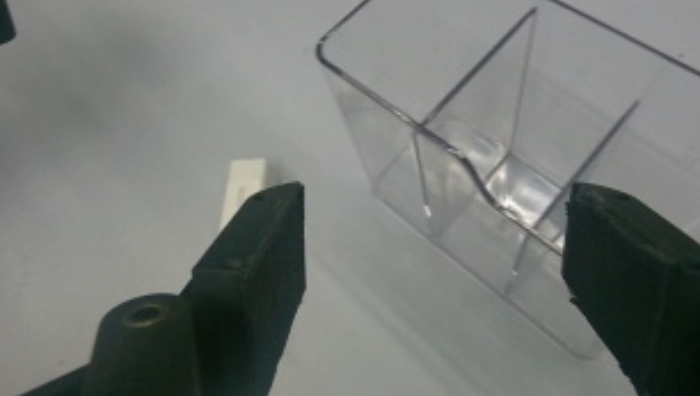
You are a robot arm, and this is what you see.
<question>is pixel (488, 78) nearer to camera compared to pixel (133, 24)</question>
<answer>Yes</answer>
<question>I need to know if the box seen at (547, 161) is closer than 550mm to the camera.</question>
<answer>Yes</answer>
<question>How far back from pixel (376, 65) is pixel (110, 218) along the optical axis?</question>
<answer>90mm</answer>
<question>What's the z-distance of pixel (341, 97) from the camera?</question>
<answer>165mm</answer>
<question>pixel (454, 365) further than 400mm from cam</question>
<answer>No</answer>
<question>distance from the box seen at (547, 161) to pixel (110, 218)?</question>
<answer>225mm</answer>
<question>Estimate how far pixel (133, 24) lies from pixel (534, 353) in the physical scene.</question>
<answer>308mm</answer>
